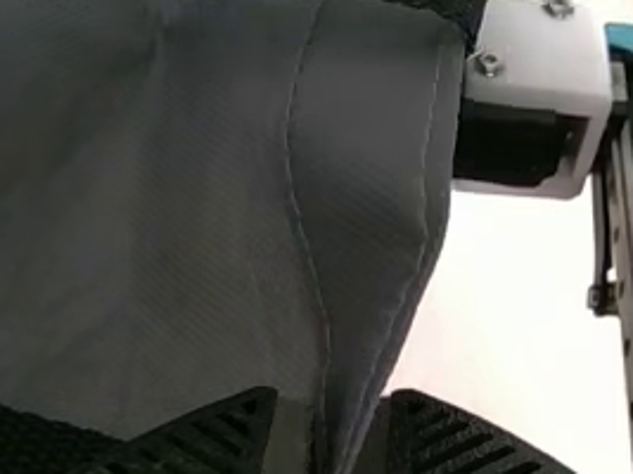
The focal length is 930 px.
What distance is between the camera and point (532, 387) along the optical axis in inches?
19.22

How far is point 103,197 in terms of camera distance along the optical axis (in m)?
0.232

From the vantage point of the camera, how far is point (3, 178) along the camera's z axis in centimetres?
22.9

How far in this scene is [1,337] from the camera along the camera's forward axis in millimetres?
223

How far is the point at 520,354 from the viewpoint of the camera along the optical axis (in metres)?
0.490

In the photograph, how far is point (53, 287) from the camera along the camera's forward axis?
226 millimetres

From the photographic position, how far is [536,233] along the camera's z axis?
1.708 ft

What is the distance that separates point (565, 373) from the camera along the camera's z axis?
0.503m
